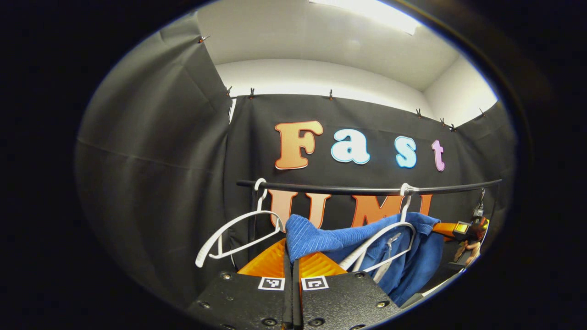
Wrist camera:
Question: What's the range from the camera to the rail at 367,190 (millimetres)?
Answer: The rail at 367,190 sits about 259 mm away.

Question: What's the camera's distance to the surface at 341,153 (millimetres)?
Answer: It's about 768 mm away.

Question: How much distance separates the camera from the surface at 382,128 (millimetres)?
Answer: About 768 mm.

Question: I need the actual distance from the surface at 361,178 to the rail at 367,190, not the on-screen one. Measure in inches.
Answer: Straight line: 20.0 in.

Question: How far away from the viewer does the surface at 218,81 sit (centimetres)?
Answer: The depth is 66.8 cm.

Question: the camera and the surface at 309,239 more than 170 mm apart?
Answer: No.

